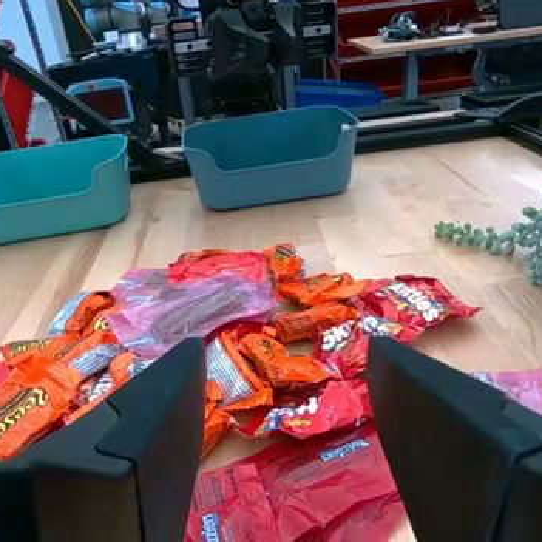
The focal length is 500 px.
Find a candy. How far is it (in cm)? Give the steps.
Location: (303, 325)
Edges: (278, 330), (354, 311)
Span in the image = sqrt((354 - 278)^2 + (330 - 311)^2) = 78 px
Actual span: about 5.5 cm
Depth = focal length * actual span / span in the image = 500 * 5.5 / 78 = 35.3 cm
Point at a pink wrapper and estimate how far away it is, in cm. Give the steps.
Location: (172, 311)
Edges: (110, 314), (263, 314)
Span in the image = 263 - 110 = 153 px
Actual span: about 11.7 cm
Depth = focal length * actual span / span in the image = 500 * 11.7 / 153 = 38.2 cm
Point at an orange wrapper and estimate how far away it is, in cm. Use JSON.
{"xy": [292, 371], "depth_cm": 29.1}
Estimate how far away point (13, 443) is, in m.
0.27
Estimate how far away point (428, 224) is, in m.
0.50
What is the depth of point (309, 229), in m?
0.53
